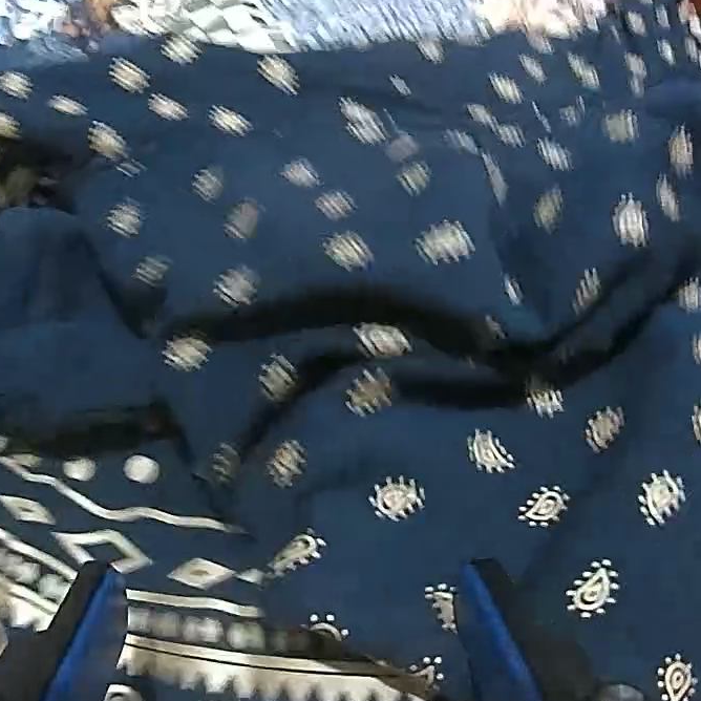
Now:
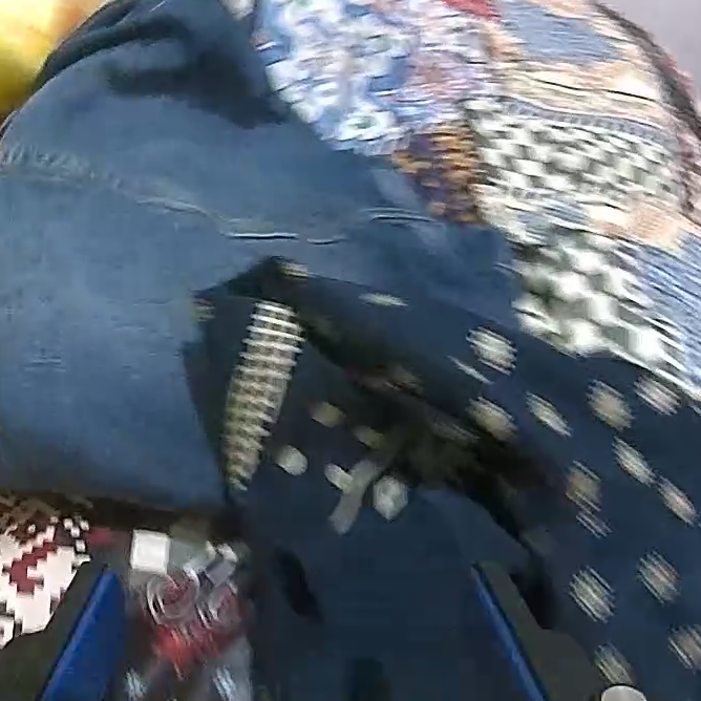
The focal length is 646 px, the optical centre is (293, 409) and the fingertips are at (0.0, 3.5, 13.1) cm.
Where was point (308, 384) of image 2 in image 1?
out of view
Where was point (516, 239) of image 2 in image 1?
[150, 32]
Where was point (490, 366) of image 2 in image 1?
[15, 96]
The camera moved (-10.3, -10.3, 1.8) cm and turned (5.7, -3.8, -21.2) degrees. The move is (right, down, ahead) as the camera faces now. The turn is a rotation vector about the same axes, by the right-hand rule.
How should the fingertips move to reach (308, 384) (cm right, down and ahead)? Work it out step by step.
Match in image 1: out of view, so can't triangulate
Depth by eye ≈ 19.7 cm
Right of the camera = (x − centre x) × depth ÷ focal length = (308 − 293) × 19.7 ÷ 646 = 0.5 cm
Down from the camera = (y − centre y) × depth ÷ focal length = (384 − 409) × 19.7 ÷ 646 = -0.8 cm
Offset = (right, down, depth) − fingertips = (0.5, -0.8, 19.7) − (0.0, 3.5, 13.1) = (0.5, -4.3, 6.6) cm
Between the fingers? no
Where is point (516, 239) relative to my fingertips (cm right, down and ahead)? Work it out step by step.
Match in image 1: (150, 32)
Lens distortion: too large to triangulate
Depth by eye ≈ 32.4 cm
Right of the camera ≈ 12.0 cm
Down from the camera ≈ -9.1 cm
Offset = (right, down, depth) − fingertips = (12.0, -9.1, 32.4) − (0.0, 3.5, 13.1) = (12.0, -12.6, 19.3) cm
Between the fingers? no
